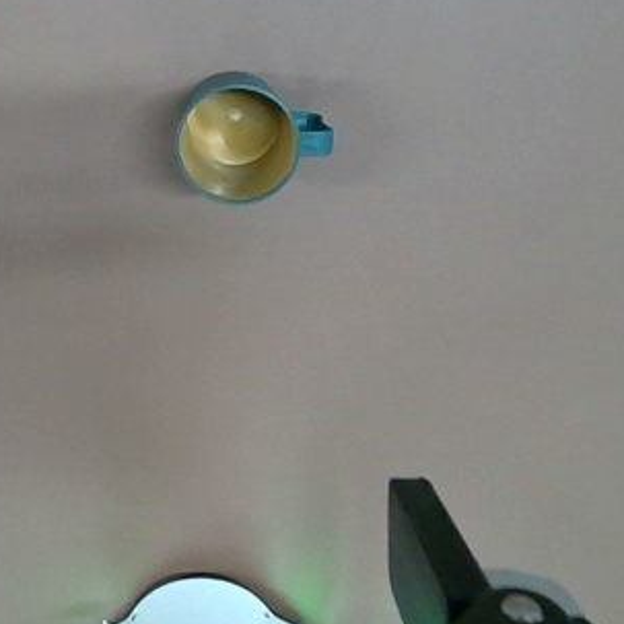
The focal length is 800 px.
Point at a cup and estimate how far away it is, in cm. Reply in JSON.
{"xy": [239, 141], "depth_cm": 61.5}
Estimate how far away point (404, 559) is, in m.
0.138
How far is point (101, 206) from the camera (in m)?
0.638
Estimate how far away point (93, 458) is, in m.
0.708
